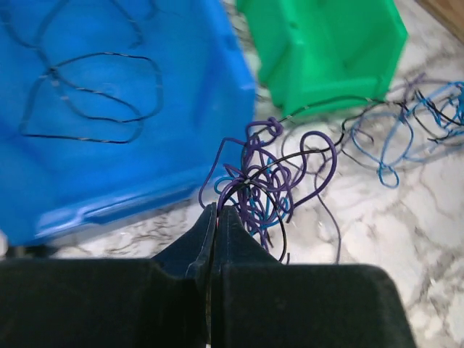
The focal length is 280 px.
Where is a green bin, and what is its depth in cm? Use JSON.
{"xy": [322, 48], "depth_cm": 32.7}
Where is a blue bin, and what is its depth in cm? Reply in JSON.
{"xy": [102, 74], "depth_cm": 25.0}
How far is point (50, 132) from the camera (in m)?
0.226
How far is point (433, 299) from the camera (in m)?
0.287
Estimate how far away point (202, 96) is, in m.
0.218
